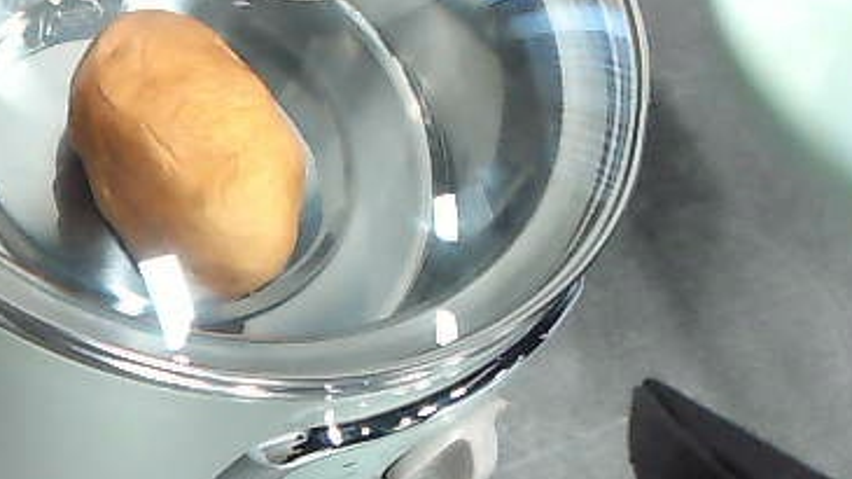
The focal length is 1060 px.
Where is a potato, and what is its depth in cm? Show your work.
Position in the image: (185, 139)
Edges: (98, 35), (277, 274)
Size in pixels = √((277 − 98)² + (274 − 35)²) = 299 px
Physical size ≈ 8.7 cm
Depth = focal length × physical size / size in pixels = 1060 × 8.7 / 299 = 30.8 cm
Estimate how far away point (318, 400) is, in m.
0.232
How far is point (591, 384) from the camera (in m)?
0.420
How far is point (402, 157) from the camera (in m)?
0.391
